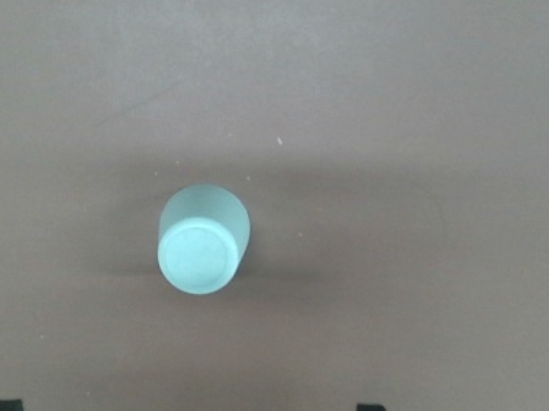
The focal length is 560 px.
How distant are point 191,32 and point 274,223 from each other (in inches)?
6.59

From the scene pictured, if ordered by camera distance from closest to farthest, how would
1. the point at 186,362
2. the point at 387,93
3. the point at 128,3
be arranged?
1. the point at 128,3
2. the point at 387,93
3. the point at 186,362

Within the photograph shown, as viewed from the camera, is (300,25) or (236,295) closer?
(300,25)

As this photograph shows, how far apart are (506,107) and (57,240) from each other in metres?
0.385

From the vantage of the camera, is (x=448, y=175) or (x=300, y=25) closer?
(x=300, y=25)

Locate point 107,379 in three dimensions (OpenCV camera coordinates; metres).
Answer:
(-0.150, 0.157, 0.492)

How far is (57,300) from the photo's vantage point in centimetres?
47.3

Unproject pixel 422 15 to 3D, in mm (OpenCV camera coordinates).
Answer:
(114, -147, 444)

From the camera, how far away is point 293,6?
0.436 m

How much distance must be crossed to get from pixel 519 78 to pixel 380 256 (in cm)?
18.0

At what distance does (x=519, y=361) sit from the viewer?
512mm

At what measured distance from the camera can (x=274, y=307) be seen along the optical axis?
1.598 ft

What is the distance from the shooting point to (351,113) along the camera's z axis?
0.457 metres

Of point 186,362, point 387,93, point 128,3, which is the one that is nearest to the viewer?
point 128,3

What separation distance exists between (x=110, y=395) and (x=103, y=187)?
0.630 feet

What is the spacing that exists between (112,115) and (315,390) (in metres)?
0.298

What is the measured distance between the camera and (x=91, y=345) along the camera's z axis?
48.4cm

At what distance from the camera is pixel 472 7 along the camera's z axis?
44.6 centimetres

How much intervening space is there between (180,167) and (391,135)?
174 mm

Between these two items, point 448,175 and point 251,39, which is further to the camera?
point 448,175

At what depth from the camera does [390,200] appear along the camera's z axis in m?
0.474

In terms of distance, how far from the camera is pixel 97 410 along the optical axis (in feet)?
1.632

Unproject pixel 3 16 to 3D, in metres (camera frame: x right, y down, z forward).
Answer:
(-0.211, -0.148, 0.423)
